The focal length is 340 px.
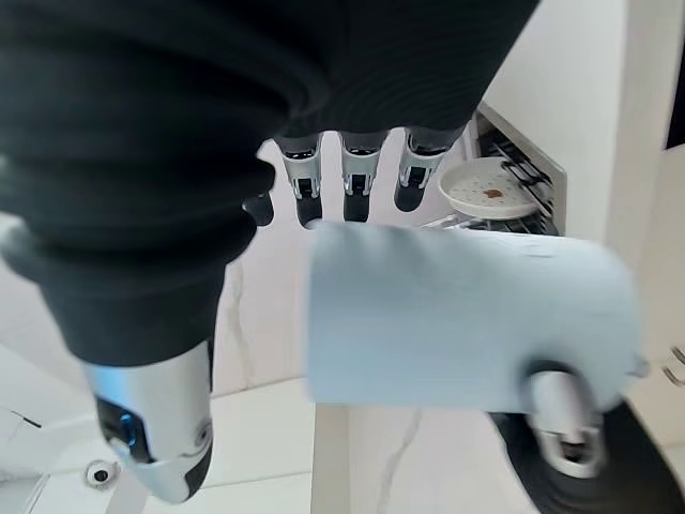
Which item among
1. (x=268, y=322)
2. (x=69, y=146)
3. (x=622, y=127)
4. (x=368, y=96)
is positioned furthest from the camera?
(x=268, y=322)

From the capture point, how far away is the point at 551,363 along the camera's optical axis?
0.463 feet

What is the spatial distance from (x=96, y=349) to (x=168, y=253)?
0.025 m

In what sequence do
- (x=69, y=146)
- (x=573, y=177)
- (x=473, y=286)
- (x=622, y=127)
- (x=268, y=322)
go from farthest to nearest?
(x=268, y=322)
(x=573, y=177)
(x=622, y=127)
(x=473, y=286)
(x=69, y=146)

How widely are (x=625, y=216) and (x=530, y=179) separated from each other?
0.213 meters

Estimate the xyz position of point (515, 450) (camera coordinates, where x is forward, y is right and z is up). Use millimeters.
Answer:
(174, 98, -91)

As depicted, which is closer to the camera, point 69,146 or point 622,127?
point 69,146

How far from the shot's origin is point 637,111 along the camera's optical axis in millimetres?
268

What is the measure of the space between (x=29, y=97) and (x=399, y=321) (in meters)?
0.119

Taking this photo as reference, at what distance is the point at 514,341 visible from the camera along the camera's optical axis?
0.136 m

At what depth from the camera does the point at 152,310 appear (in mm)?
60

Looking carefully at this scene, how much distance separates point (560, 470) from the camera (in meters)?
0.164

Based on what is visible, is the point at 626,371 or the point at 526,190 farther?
the point at 526,190

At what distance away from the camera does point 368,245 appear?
141 mm

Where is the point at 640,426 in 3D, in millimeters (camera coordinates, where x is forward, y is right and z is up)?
(166, 157, -76)

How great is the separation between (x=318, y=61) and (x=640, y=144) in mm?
353

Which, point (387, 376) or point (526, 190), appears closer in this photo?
point (387, 376)

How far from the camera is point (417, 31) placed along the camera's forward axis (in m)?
0.060

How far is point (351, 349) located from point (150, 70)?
0.362ft

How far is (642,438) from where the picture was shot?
165 millimetres

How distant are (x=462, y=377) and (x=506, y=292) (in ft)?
0.126

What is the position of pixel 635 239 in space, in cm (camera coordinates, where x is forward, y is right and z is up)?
(34.6, 31.9, 3.6)

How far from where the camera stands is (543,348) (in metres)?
0.137
